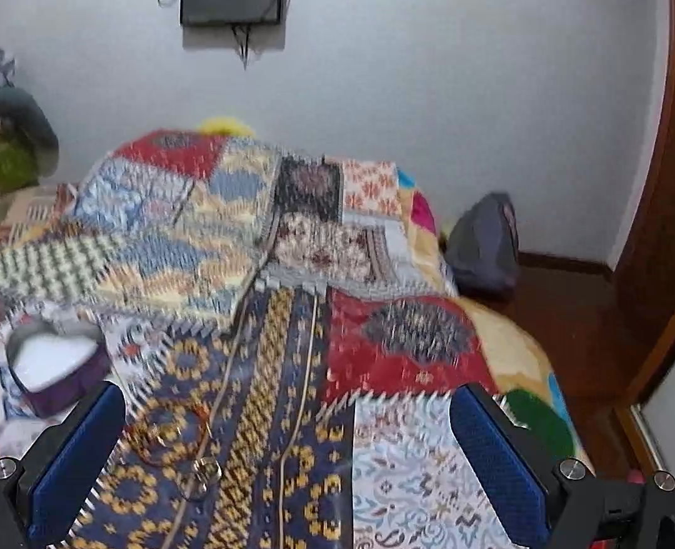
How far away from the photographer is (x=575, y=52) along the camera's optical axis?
50.47 inches

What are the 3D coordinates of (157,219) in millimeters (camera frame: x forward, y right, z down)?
(679, -342, -107)

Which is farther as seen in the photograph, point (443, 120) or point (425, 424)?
point (443, 120)

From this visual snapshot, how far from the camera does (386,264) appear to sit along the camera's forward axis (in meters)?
0.675

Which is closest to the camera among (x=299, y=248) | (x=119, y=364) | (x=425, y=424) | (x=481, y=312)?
(x=425, y=424)

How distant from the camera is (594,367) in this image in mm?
1285

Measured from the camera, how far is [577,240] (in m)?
1.791

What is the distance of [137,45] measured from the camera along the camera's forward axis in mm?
1245

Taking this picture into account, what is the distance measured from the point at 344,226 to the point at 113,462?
606mm

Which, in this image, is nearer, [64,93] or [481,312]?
[481,312]

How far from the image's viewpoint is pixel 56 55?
3.926 ft

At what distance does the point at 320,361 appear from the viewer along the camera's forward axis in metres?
0.355

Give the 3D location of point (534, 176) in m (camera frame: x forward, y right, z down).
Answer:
(1.611, 0.941, -0.453)

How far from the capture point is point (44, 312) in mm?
327

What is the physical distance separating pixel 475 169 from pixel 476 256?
0.422 m

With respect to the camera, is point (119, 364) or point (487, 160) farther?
point (487, 160)

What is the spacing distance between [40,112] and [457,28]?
1832 millimetres

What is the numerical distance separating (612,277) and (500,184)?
3.034 ft

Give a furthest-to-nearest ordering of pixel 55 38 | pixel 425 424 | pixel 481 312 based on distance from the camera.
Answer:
1. pixel 55 38
2. pixel 481 312
3. pixel 425 424

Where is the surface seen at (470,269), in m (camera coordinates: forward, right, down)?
(1.428, 0.516, -0.019)

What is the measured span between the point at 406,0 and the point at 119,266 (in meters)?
1.444

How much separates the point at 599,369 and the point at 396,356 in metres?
1.437

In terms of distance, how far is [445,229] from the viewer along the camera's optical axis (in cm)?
175.4
